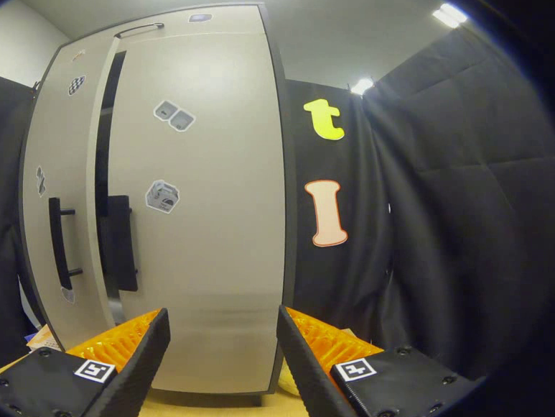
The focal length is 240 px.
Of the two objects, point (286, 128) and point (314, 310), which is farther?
point (314, 310)

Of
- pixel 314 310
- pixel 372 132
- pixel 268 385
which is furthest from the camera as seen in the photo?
pixel 372 132

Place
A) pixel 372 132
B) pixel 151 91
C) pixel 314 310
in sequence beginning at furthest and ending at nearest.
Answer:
pixel 372 132 → pixel 314 310 → pixel 151 91

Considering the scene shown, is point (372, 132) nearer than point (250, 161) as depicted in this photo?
No

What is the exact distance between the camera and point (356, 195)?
41.94 inches

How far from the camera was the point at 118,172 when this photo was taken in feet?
0.771

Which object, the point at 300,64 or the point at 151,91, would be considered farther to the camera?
the point at 300,64

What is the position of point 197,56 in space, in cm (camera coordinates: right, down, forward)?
(-10.3, -27.0, 26.5)

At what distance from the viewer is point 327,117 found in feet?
3.587

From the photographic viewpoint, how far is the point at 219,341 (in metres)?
0.298

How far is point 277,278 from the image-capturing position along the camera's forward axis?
320 millimetres

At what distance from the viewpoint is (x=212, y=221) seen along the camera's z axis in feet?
0.924

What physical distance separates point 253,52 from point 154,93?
7.13 inches

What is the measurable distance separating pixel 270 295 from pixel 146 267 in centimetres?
18.5

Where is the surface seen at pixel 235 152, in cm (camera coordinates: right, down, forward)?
(-5.3, -8.5, 28.8)

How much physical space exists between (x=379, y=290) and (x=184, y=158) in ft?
3.541

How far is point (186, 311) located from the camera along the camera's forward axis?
0.912 feet

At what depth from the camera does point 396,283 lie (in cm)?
93.6

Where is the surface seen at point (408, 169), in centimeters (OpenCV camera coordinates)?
(58.9, -19.2, 88.4)

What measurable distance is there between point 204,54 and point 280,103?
150 millimetres

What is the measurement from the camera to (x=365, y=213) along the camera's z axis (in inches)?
41.05

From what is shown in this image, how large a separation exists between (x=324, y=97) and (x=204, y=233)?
1177mm

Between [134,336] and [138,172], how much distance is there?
0.749ft
